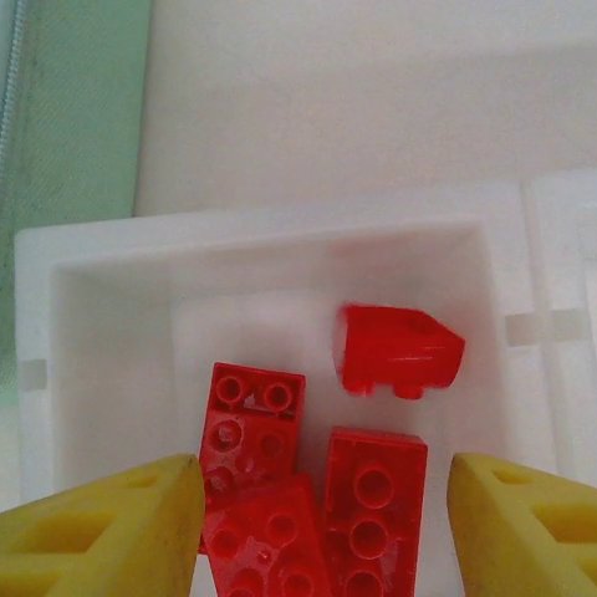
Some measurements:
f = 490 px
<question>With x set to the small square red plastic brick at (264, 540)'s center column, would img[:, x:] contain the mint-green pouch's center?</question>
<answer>no</answer>
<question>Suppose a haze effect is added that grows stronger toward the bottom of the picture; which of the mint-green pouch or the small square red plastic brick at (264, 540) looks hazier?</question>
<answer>the small square red plastic brick</answer>
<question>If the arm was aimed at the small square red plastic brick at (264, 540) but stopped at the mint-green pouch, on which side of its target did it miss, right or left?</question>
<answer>left</answer>
